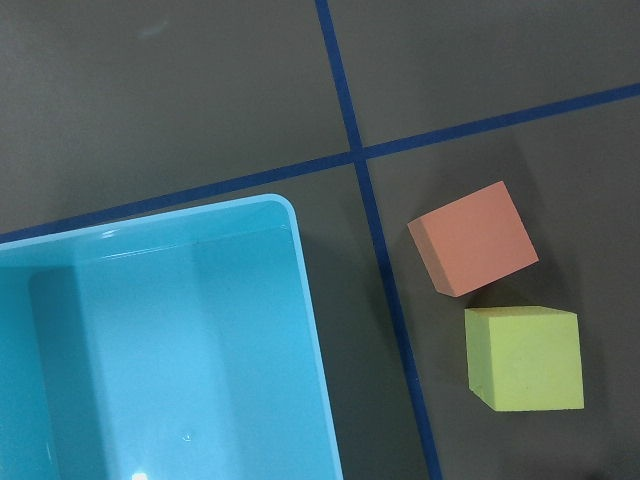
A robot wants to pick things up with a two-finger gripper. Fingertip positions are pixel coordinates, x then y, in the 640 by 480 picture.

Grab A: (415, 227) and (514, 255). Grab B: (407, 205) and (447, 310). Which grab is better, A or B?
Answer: B

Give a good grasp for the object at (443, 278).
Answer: [[441, 195], [489, 288]]

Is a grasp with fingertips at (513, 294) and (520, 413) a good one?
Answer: Yes

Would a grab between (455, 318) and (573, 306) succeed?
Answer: Yes

